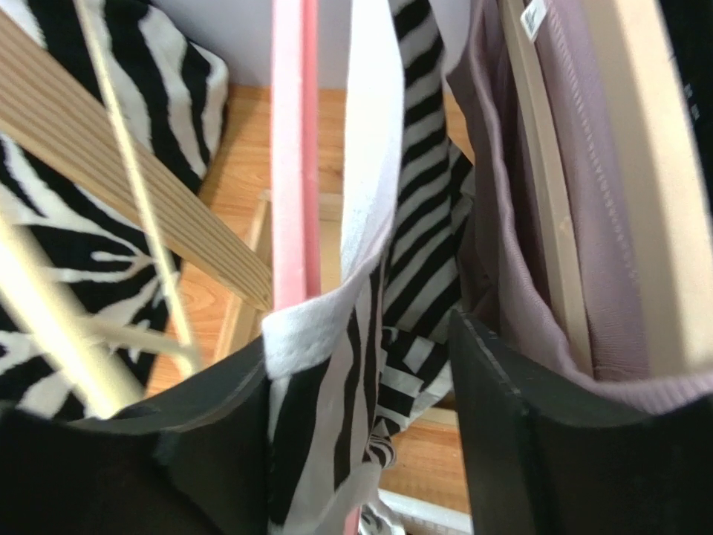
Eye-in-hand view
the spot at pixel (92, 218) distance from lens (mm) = 515
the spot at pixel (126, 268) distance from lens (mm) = 548
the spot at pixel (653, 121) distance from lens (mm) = 87
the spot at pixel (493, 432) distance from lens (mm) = 87
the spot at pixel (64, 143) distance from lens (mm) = 279
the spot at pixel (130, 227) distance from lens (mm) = 551
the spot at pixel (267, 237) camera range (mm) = 585
